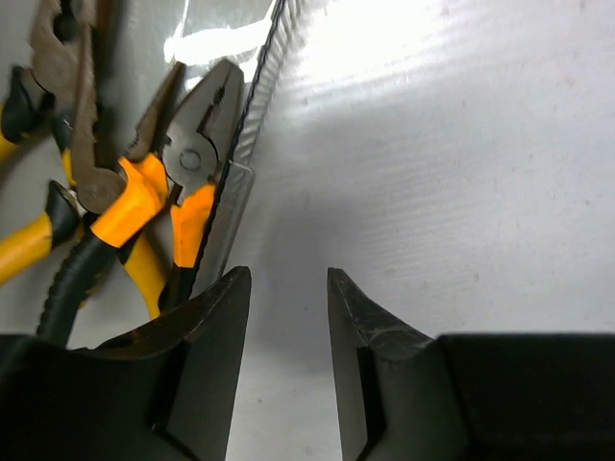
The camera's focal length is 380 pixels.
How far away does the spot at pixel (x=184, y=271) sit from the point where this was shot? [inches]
6.3 in
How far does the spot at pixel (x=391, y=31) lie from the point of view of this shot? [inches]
5.8 in
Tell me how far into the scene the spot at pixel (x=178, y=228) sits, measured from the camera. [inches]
6.1 in
